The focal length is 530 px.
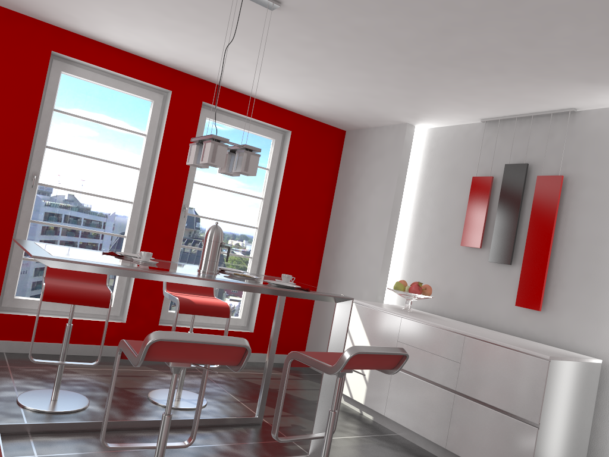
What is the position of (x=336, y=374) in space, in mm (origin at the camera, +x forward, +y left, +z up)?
(2533, -156, -701)

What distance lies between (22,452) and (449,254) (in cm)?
347

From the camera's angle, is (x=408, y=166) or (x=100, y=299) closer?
(x=100, y=299)

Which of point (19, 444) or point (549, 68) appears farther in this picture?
point (549, 68)

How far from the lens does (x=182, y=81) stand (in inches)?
188

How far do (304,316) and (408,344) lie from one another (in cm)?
194

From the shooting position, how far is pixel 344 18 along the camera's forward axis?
3.10 m

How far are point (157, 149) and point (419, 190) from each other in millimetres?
2482

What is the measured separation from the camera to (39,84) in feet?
13.6

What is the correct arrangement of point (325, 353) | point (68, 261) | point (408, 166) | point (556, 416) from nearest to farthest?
point (68, 261), point (325, 353), point (556, 416), point (408, 166)

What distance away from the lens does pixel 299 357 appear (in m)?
2.49

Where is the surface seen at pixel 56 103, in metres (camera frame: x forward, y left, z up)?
(4.34, 2.04, 1.02)

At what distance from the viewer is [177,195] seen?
483 centimetres

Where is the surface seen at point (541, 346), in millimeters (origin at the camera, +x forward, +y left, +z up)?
(3555, -1597, -792)

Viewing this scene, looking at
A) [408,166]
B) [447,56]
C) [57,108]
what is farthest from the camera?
[408,166]

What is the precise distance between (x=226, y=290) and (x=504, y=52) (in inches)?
133

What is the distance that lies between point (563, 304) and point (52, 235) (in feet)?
13.2

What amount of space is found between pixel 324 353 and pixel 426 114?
282cm

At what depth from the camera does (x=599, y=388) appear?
3.44 meters

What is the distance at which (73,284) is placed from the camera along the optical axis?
10.8 feet

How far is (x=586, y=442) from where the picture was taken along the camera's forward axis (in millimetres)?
3345

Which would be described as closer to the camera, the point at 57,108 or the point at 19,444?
the point at 19,444

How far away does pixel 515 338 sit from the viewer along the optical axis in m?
3.76
